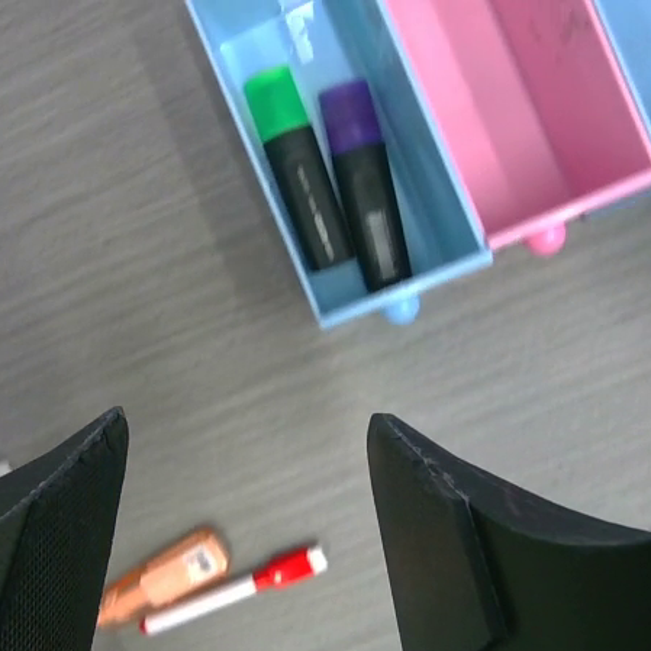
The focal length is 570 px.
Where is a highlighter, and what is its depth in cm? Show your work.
Pixel: (274, 102)
Edge pixels: (263, 71), (335, 264)
Span in the image = √((335 - 263)² + (264 - 71)²) = 206 px
True span ≈ 10.5 cm
Depth = focal length · true span / span in the image = 570 · 10.5 / 206 = 29.1 cm
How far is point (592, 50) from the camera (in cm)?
23.0
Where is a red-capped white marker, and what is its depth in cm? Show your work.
Pixel: (300, 564)
Edge pixels: (140, 625), (324, 556)
Span in the image = √((324 - 140)² + (625 - 556)²) = 197 px
True span ≈ 11.0 cm
Depth = focal length · true span / span in the image = 570 · 11.0 / 197 = 31.8 cm
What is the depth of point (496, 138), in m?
0.296
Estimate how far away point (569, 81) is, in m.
0.255
